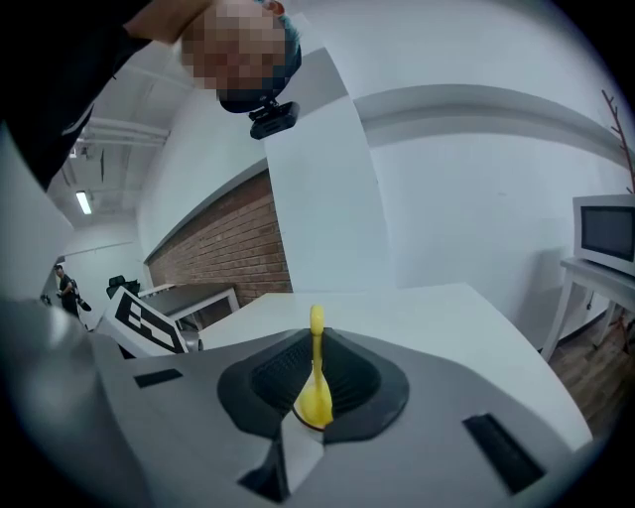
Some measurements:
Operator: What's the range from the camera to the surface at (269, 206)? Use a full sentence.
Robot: From the viewpoint of this photo, the surface at (269, 206) is 79.5 centimeters away.
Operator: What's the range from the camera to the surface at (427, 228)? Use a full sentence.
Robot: From the viewpoint of this photo, the surface at (427, 228) is 51.4 centimeters away.
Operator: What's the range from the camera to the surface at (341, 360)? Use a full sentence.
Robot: From the viewpoint of this photo, the surface at (341, 360) is 7.9 centimeters away.
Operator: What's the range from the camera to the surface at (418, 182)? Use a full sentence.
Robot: From the viewpoint of this photo, the surface at (418, 182) is 49.3 centimeters away.
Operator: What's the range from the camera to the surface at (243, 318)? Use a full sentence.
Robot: From the viewpoint of this photo, the surface at (243, 318) is 44.4 centimeters away.
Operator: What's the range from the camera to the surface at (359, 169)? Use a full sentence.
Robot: From the viewpoint of this photo, the surface at (359, 169) is 42.4 centimeters away.
